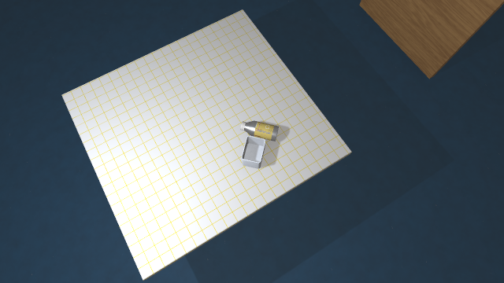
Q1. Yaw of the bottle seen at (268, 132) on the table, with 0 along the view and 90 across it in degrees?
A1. 75°

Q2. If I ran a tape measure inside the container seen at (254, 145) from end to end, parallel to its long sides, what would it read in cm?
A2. 7.9 centimeters

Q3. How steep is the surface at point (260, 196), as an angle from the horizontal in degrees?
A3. 0°

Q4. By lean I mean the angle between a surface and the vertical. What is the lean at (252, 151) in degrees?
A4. 90°

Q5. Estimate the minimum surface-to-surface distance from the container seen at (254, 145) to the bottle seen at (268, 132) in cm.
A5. 1.7 centimeters

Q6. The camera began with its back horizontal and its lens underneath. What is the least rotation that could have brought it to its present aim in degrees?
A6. 21°

